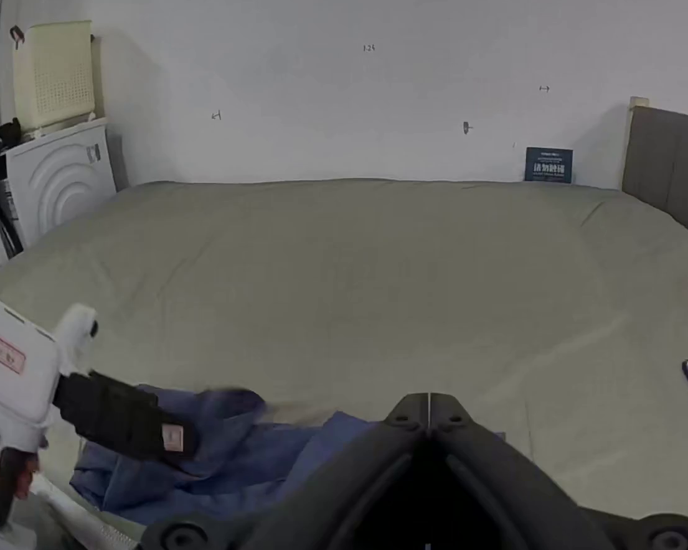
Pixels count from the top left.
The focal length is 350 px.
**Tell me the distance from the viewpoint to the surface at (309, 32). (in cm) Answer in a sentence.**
The camera is 105.4 cm from the surface at (309, 32).

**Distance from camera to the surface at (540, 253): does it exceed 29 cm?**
Yes.

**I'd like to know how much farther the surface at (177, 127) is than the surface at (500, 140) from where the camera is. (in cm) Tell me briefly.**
Just about 30.8 cm.

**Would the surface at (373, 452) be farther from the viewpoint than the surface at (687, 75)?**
No.

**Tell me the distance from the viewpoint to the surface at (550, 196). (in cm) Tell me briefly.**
About 88.2 cm.

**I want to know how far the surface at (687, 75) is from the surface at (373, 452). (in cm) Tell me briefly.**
Around 153.3 cm.

